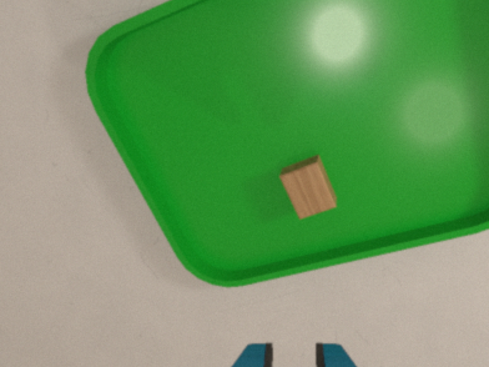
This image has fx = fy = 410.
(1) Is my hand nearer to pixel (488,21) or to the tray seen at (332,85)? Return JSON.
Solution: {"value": "tray seen at (332,85)"}
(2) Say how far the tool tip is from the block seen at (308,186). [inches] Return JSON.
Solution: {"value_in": 5.6}
